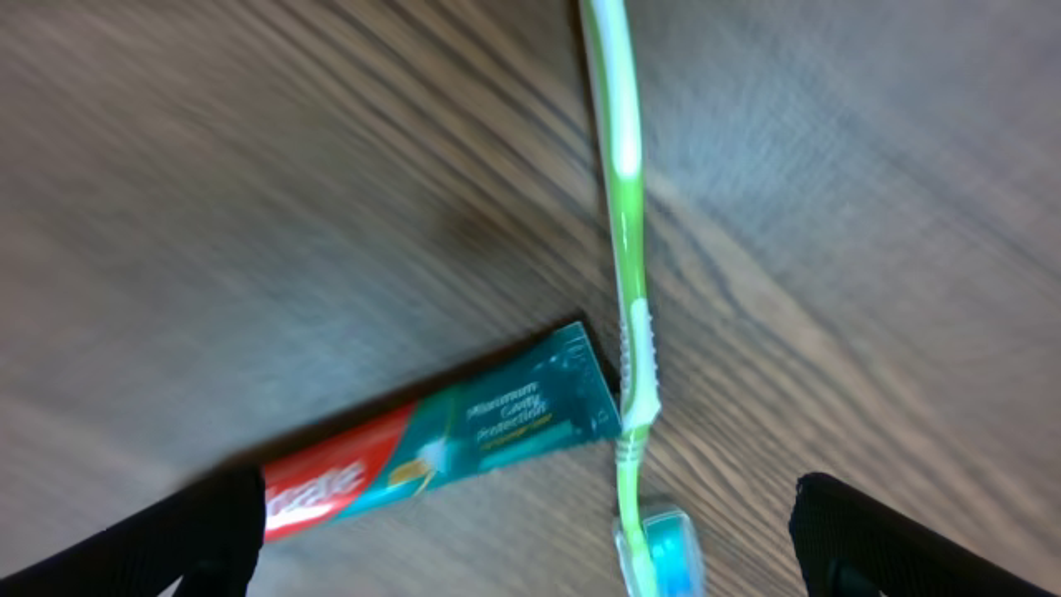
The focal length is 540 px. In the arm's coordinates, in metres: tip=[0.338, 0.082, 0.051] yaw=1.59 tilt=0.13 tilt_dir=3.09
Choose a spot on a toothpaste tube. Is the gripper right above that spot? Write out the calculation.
Toothpaste tube: at (532, 407)
Going straight down, the gripper lands at: (527, 363)
Error right in the image ≈ 0.001 m
Error up in the image ≈ -0.011 m
Image right, in the arm's axes = (cos(yaw), sin(yaw)) = (cos(1.59), sin(1.59)) = (-0.019, 1.000)
Image up, in the arm's axes = (-sin(yaw), cos(yaw)) = (-1.000, -0.019)
Move = error right * image right + error up * image up = 0.001 * (-0.019, 1.000) + (-0.011) * (-1.000, -0.019) = (0.011, 0.001) m
New position = tip + move = (0.338, 0.082) + (0.011, 0.001) = (0.349, 0.083) m
Distance to move = sqrt(0.011^2 + 0.001^2) = 0.011 m
Lined up (within 0.02 m)? 0.011 < 0.02, so yes
